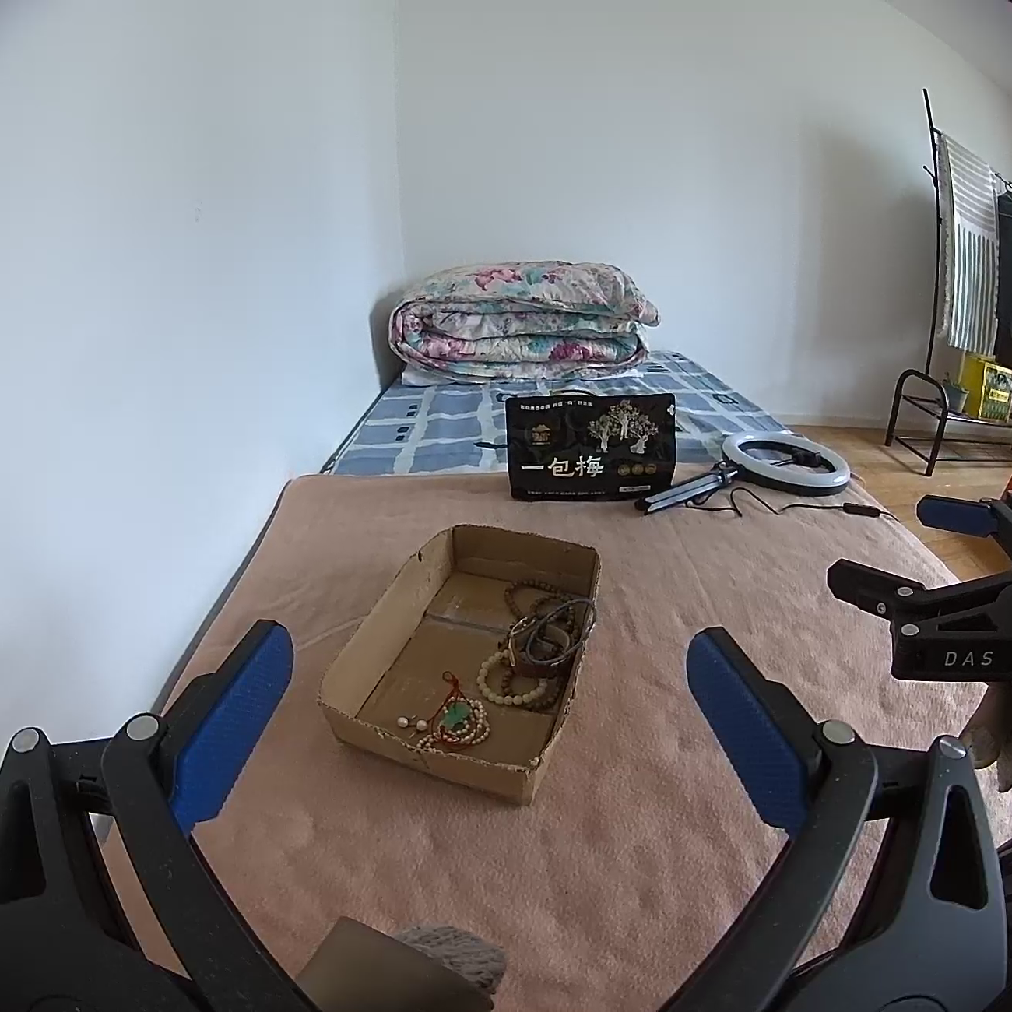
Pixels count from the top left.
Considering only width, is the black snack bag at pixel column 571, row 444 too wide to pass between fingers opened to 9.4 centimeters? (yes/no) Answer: Yes
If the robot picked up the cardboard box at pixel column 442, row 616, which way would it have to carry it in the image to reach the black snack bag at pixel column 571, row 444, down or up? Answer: Up
